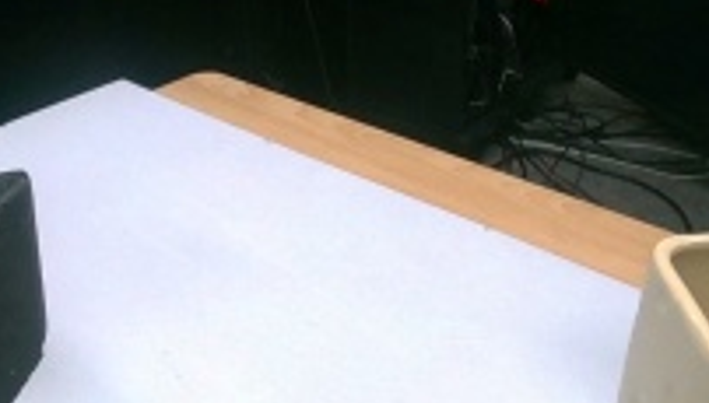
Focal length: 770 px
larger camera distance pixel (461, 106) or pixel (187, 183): pixel (461, 106)
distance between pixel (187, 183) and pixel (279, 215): 8.1cm
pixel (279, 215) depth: 50.8cm
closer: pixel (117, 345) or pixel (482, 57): pixel (117, 345)
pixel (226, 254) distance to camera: 47.2cm
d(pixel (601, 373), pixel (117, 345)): 24.6cm
